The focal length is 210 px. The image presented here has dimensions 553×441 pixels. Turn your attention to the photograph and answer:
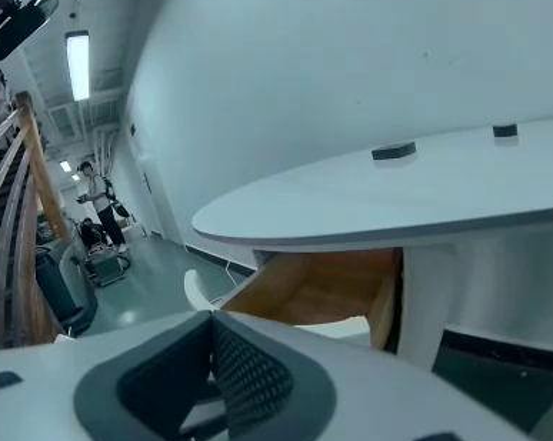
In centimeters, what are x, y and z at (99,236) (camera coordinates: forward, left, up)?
(244.8, 253.0, -28.4)

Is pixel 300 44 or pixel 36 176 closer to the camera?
pixel 300 44

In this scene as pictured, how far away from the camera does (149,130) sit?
6.804ft

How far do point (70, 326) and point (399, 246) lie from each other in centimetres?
193.4

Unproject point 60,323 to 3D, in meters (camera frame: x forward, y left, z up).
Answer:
(0.980, 1.469, -0.809)

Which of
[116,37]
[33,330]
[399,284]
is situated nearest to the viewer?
[399,284]

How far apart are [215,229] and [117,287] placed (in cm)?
233.4

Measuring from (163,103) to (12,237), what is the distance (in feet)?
5.443

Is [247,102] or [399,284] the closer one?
[399,284]

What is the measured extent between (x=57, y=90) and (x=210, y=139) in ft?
9.002

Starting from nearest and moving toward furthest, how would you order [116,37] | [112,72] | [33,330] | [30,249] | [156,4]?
1. [33,330]
2. [30,249]
3. [156,4]
4. [116,37]
5. [112,72]

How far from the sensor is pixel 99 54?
1.539 meters

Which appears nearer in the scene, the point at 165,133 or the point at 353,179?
the point at 353,179

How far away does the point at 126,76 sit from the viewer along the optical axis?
6.523 ft

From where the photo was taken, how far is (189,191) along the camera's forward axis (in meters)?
1.915

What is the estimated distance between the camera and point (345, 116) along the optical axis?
740 millimetres

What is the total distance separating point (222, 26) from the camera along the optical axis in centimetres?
85.6

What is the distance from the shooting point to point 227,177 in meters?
1.394

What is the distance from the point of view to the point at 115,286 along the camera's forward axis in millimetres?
1893

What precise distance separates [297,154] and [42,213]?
266.1cm

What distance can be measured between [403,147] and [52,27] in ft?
9.081

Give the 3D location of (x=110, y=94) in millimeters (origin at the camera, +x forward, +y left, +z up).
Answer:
(2190, 2293, 1847)

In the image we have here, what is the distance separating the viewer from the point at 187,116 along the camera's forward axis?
1426 mm
